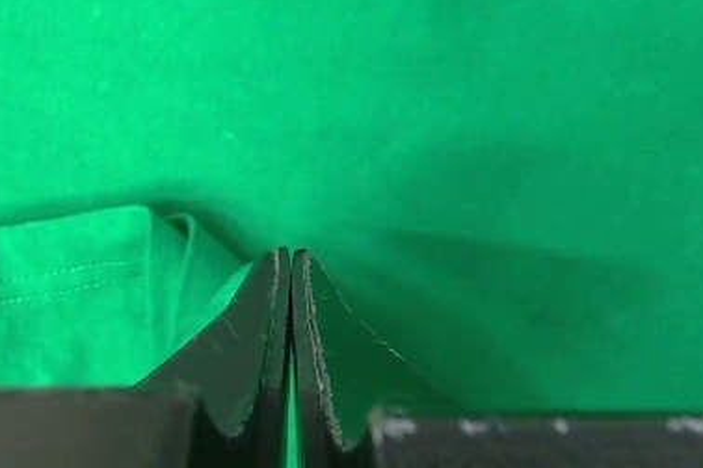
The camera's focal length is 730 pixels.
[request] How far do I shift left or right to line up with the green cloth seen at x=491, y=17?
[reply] right by 1.6 in
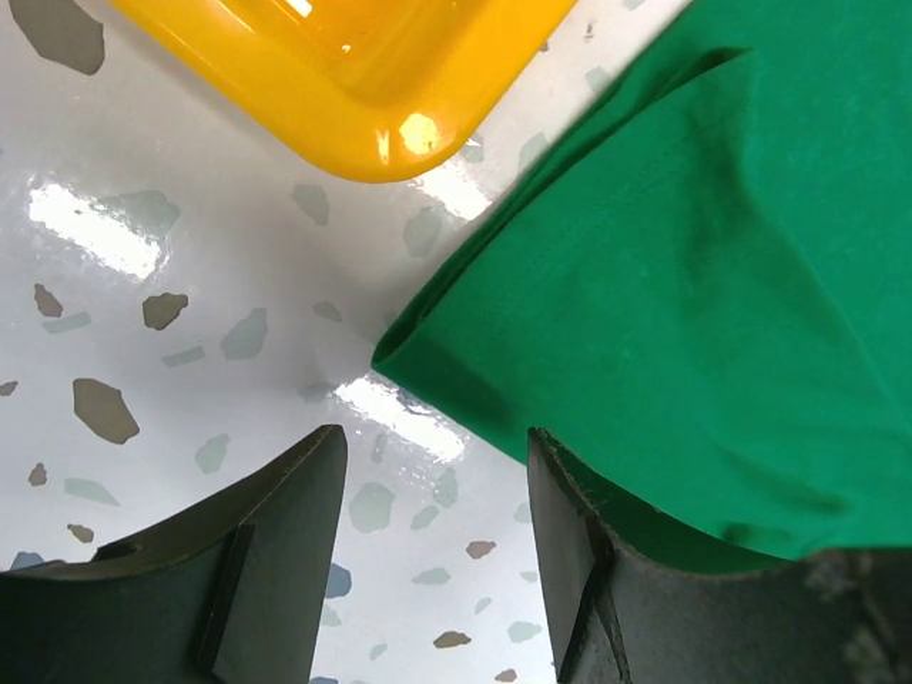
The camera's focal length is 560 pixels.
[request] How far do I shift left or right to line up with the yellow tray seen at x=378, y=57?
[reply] left by 0.5 in
